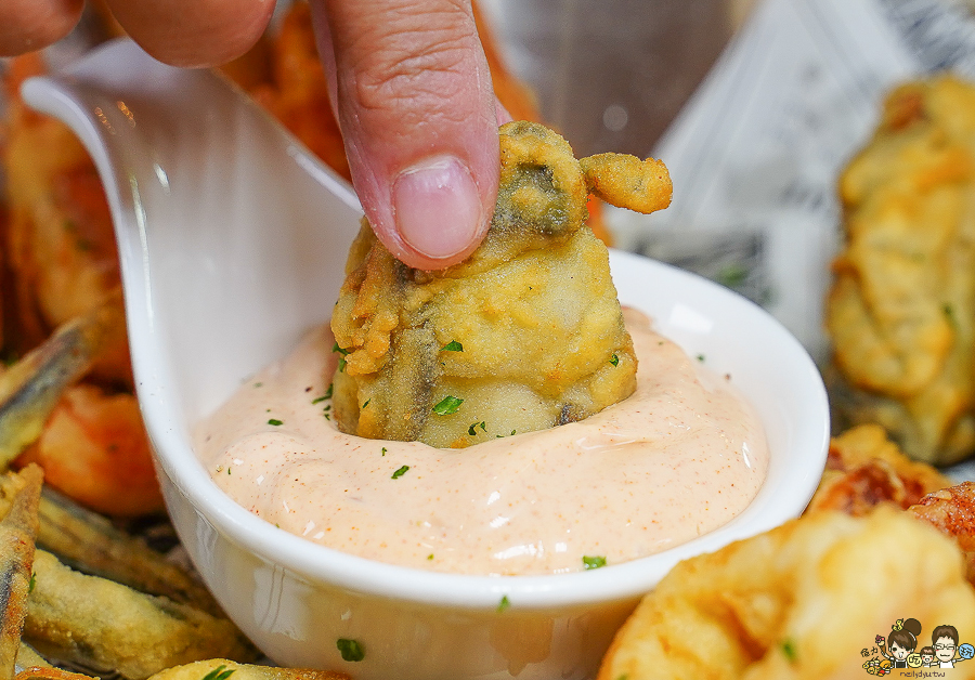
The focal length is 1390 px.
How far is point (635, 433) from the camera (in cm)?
17.3
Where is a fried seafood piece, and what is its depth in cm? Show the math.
Pixel: (491, 316)
Endpoints: (354, 433), (663, 173)
Apparent span = sqrt((663 - 354)^2 + (433 - 173)^2) = 404 px
True span: about 5.2 cm
Distance from the camera = focal length * true span / apparent span = 1390 * 5.2 / 404 = 17.9 cm
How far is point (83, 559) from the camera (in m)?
0.20
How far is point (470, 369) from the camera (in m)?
0.18
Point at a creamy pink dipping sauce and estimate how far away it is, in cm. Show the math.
Pixel: (493, 483)
Endpoints: (211, 470), (766, 466)
Apparent span = sqrt((766 - 211)^2 + (470 - 466)^2) = 555 px
True span: about 6.6 cm
Distance from the camera = focal length * true span / apparent span = 1390 * 6.6 / 555 = 16.5 cm
